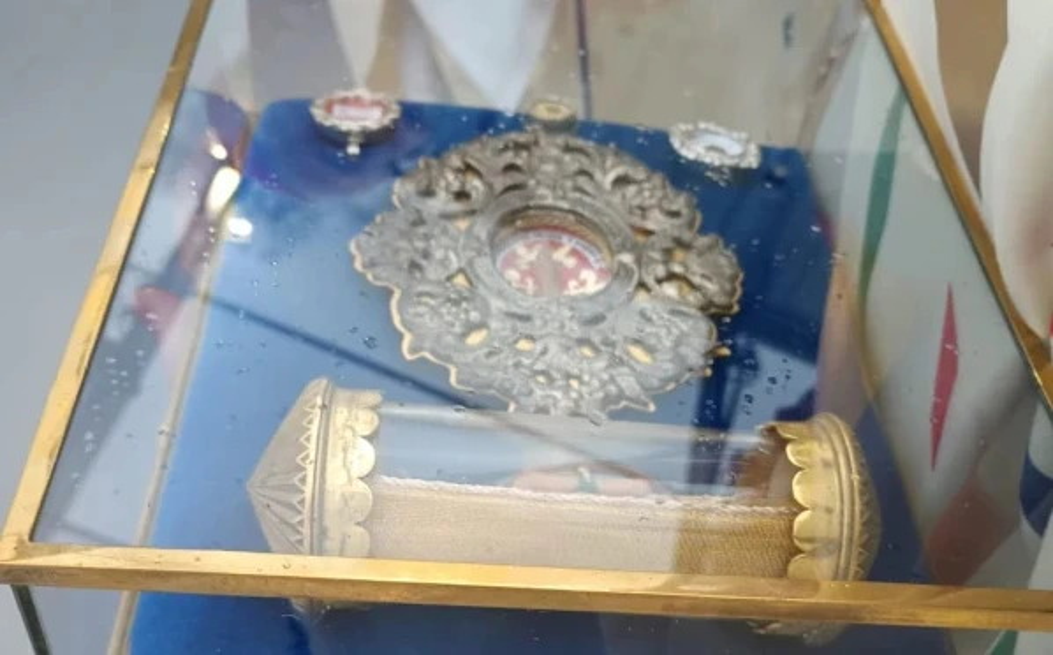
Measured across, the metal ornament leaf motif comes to 18.2 cm.
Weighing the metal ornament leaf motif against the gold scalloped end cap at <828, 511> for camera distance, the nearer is the gold scalloped end cap.
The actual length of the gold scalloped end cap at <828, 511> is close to 9.0 cm.
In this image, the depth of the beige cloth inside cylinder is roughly 63.9 cm.
